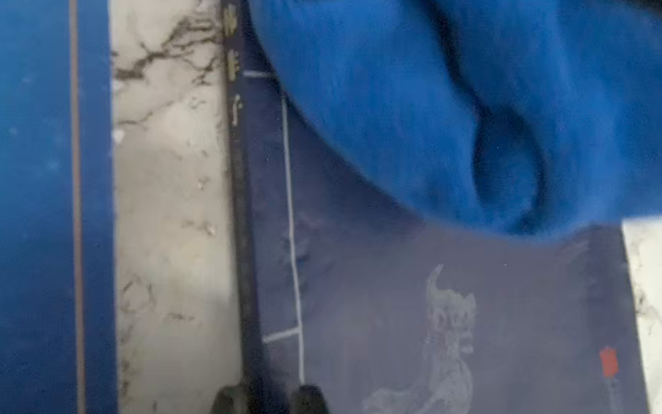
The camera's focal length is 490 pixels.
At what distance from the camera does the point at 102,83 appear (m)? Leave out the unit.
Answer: 0.075
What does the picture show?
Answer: It shows a navy book partly hidden by a blue cloth on a marble-patterned surface, seen from just above a gripper.
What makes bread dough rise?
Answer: Gas produced by yeast
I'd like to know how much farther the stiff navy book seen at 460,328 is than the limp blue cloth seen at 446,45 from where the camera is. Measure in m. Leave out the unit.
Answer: 0.038
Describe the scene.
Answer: A dark navy book with a pale figure and a small red mark on its cover lies on a white, dark-veined marble-look surface. A bright blue cloth hangs over its upper part, and a flat blue item with a tan stripe is at the left. Two dark gripper tips show at the bottom edge.
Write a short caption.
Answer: Blue cloth draped over a navy book on a marble-look surface.
